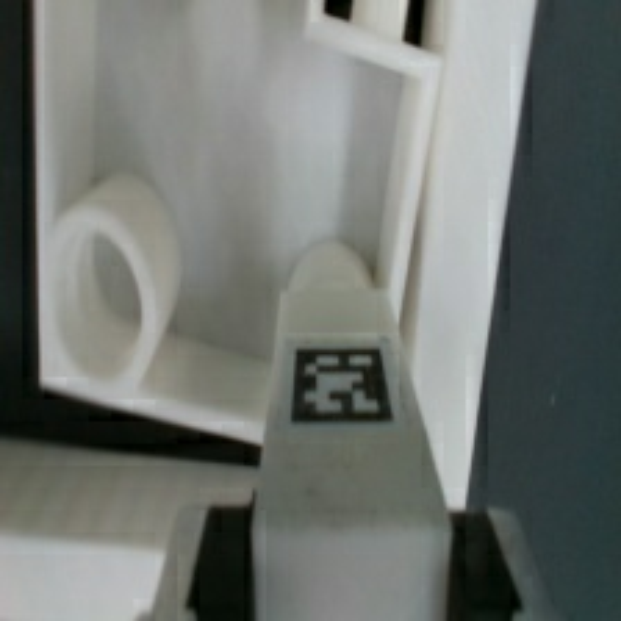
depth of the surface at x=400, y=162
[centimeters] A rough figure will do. 13 centimeters.
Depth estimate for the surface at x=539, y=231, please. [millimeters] 150 millimeters.
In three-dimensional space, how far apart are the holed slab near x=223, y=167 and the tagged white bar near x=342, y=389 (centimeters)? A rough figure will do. 8 centimeters.
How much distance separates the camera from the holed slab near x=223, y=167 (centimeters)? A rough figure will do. 14 centimeters.
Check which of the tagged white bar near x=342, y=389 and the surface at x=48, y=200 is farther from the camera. The surface at x=48, y=200.
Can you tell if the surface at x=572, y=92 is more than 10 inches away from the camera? No.
